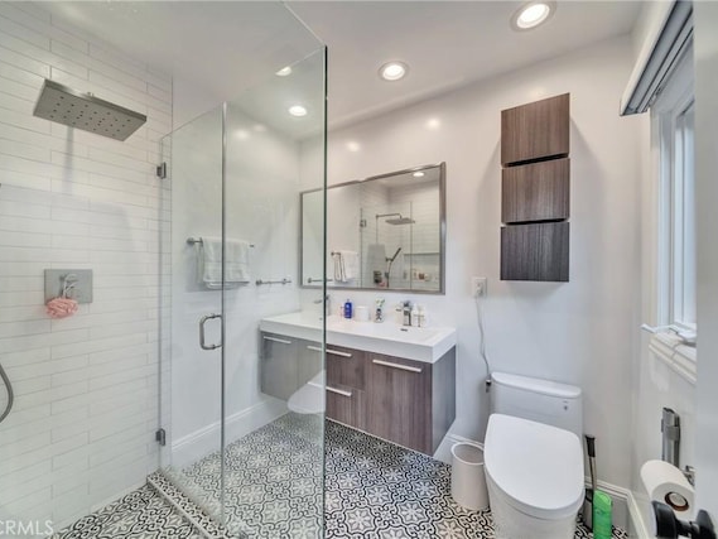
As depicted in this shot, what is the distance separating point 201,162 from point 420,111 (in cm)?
152

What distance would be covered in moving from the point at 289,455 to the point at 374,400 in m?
0.58

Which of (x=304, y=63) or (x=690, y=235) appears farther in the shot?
(x=304, y=63)

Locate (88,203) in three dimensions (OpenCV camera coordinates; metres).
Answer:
(-1.41, -0.34, 1.53)

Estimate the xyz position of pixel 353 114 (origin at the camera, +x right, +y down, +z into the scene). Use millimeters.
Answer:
(-41, -1193, 2286)

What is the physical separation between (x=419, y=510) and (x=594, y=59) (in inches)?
101

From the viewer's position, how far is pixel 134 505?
160cm

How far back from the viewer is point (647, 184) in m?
1.40

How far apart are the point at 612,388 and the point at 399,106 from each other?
216 cm

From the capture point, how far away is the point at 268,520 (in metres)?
1.47

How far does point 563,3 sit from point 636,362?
5.67 ft

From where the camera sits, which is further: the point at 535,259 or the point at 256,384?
the point at 256,384

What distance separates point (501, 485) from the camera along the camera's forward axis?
120cm

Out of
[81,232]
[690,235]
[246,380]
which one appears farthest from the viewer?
[246,380]

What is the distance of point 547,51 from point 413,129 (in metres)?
0.84

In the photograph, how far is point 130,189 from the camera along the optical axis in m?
1.68

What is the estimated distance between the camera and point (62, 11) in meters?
1.38

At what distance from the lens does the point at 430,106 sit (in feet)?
6.81

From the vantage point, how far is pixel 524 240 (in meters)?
1.62

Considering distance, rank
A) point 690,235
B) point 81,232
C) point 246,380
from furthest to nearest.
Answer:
point 246,380 > point 81,232 > point 690,235

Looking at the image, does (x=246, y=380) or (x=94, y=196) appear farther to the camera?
(x=246, y=380)

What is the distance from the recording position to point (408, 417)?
1.64 m

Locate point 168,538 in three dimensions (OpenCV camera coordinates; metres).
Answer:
(-0.92, 1.29, 1.42)
